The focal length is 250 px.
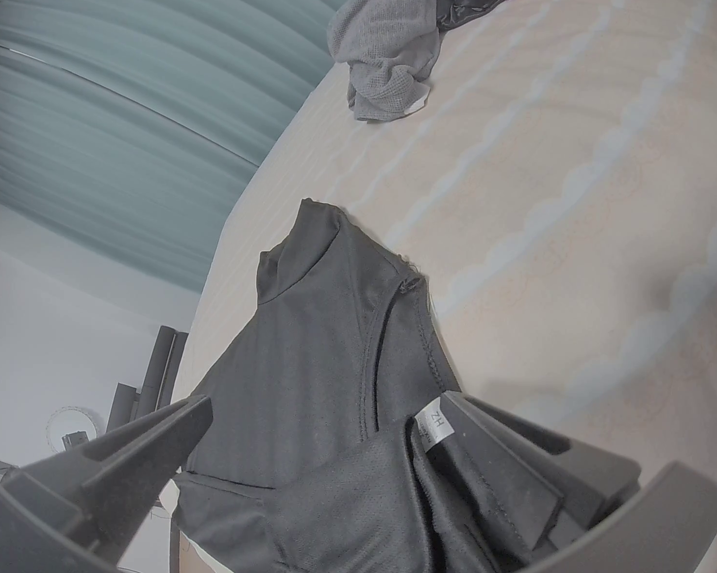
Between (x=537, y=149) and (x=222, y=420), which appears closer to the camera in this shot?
(x=537, y=149)

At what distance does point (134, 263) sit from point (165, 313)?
22.96 inches

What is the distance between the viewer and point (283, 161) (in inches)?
26.88

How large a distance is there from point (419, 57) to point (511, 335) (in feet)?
1.088

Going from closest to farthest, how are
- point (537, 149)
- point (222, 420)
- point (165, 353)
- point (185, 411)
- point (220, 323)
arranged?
point (185, 411)
point (537, 149)
point (222, 420)
point (220, 323)
point (165, 353)

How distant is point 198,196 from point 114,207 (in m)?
0.767

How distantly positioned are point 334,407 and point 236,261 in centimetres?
57.1

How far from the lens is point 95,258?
62.79 inches

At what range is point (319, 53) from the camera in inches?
39.11

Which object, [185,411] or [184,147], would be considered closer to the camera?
[185,411]

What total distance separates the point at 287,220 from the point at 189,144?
141.8 centimetres

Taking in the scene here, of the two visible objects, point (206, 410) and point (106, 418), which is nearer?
point (206, 410)

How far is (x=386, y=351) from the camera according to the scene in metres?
0.162

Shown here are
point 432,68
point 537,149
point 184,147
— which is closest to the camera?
point 537,149

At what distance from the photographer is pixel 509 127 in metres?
0.147

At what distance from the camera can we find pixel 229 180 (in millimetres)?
1453

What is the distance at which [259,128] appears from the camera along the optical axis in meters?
1.239

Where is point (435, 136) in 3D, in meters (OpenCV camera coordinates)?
(0.073, -0.133, 0.203)

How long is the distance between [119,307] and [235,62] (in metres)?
2.217

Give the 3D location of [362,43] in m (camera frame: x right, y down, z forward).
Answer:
(0.016, -0.288, 0.225)

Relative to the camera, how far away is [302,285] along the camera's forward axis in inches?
10.85

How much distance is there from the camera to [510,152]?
0.143 metres

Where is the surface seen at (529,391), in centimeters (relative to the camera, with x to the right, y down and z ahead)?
(7.8, 4.7, 9.9)
